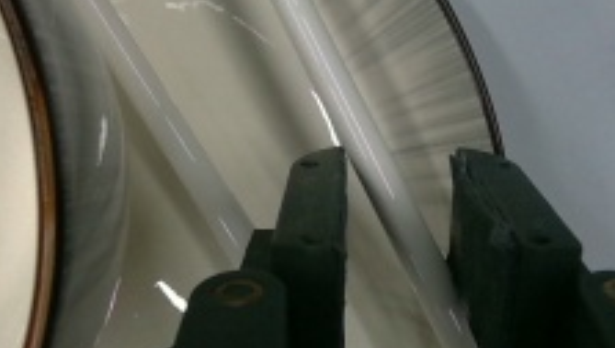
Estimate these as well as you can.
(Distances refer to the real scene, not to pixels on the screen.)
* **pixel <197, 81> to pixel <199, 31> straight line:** 9 millimeters
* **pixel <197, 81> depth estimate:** 105 millimeters
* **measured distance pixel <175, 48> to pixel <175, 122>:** 13 millimeters
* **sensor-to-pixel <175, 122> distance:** 103 millimeters
